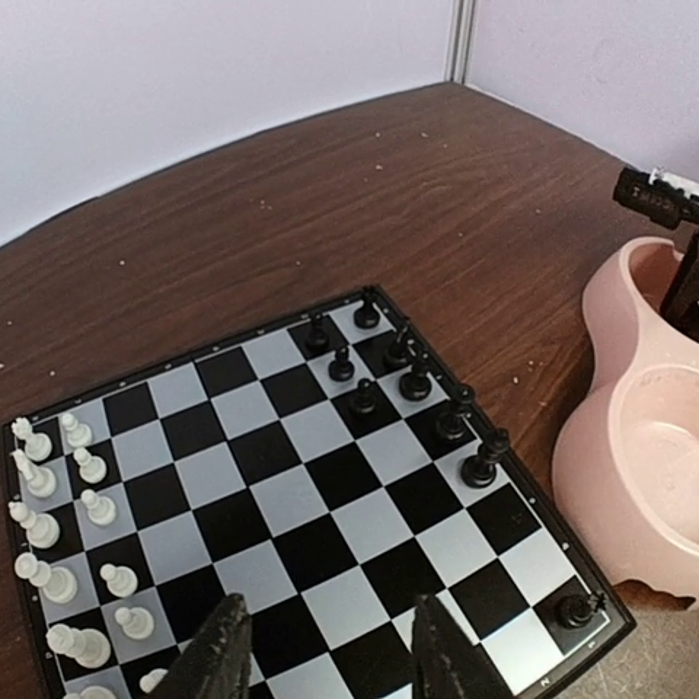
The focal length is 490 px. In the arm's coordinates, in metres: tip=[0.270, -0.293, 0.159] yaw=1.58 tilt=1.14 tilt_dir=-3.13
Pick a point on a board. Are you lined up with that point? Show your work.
Board: pixel (296, 503)
Going straight down, the gripper lands at: (333, 672)
Offset right in the picture ≈ -0.019 m
Offset up in the picture ≈ 0.086 m
Picture right, in the arm's axes = (cos(yaw), sin(yaw)) = (cos(1.58), sin(1.58)) = (-0.009, 1.000)
Picture up, in the arm's axes = (-sin(yaw), cos(yaw)) = (-1.000, -0.009)
Move = offset right · picture right + offset up · picture up = -0.019 · (-0.009, 1.000) + 0.086 · (-1.000, -0.009) = (-0.086, -0.020) m
New position = tip + move = (0.270, -0.293) + (-0.086, -0.020) = (0.184, -0.313) m
Length of the move = √((-0.086)² + (-0.020)²) = 0.088 m
Lined up (within 0.02 m)? 0.088 ≥ 0.02, so no
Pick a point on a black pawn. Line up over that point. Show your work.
Black pawn: pixel (478, 469)
Going straight down, the gripper lands at: (333, 672)
Offset right in the picture ≈ 0.075 m
Offset up in the picture ≈ 0.099 m
Picture right, in the arm's axes = (cos(yaw), sin(yaw)) = (cos(1.58), sin(1.58)) = (-0.009, 1.000)
Picture up, in the arm's axes = (-sin(yaw), cos(yaw)) = (-1.000, -0.009)
Move = offset right · picture right + offset up · picture up = 0.075 · (-0.009, 1.000) + 0.099 · (-1.000, -0.009) = (-0.100, 0.074) m
New position = tip + move = (0.270, -0.293) + (-0.100, 0.074) = (0.170, -0.219) m
Length of the move = √((-0.100)² + 0.074²) = 0.124 m
Lined up already (within 0.02 m)? 0.124 ≥ 0.02, so no
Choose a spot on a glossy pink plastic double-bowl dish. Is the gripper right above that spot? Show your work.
Glossy pink plastic double-bowl dish: pixel (669, 465)
Going straight down, the gripper lands at: (333, 672)
Offset right in the picture ≈ 0.218 m
Offset up in the picture ≈ 0.104 m
Picture right, in the arm's axes = (cos(yaw), sin(yaw)) = (cos(1.58), sin(1.58)) = (-0.009, 1.000)
Picture up, in the arm's axes = (-sin(yaw), cos(yaw)) = (-1.000, -0.009)
Move = offset right · picture right + offset up · picture up = 0.218 · (-0.009, 1.000) + 0.104 · (-1.000, -0.009) = (-0.106, 0.217) m
New position = tip + move = (0.270, -0.293) + (-0.106, 0.217) = (0.164, -0.076) m
Length of the move = √((-0.106)² + 0.217²) = 0.242 m
Lined up (within 0.02 m)? 0.242 ≥ 0.02, so no
